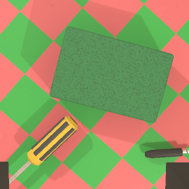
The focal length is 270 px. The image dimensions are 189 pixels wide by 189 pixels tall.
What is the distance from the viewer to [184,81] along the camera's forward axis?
0.309 metres

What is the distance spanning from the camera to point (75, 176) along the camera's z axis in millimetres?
311

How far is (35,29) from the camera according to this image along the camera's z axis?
0.974ft

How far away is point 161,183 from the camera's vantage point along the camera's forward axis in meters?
0.316

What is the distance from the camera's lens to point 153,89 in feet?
0.902

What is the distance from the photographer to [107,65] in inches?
10.66

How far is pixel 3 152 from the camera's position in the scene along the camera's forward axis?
305 millimetres

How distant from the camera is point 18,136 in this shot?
0.304 meters
